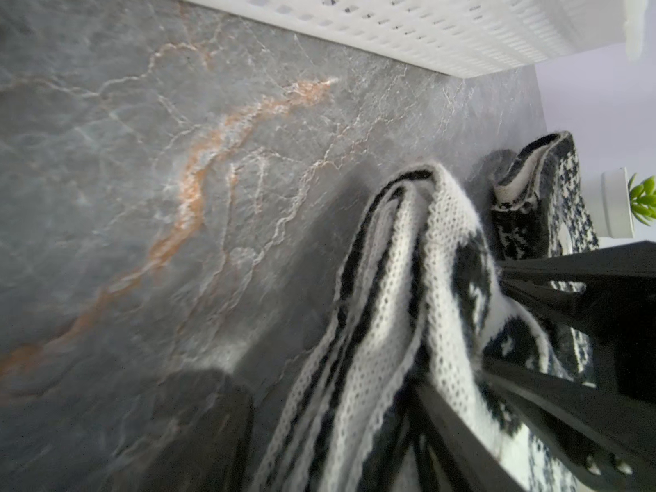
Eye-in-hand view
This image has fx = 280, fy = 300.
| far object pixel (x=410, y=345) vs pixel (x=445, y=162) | Pixel (x=445, y=162). |
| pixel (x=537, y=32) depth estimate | 6.6 in. |
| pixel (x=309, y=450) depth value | 3.4 in. |
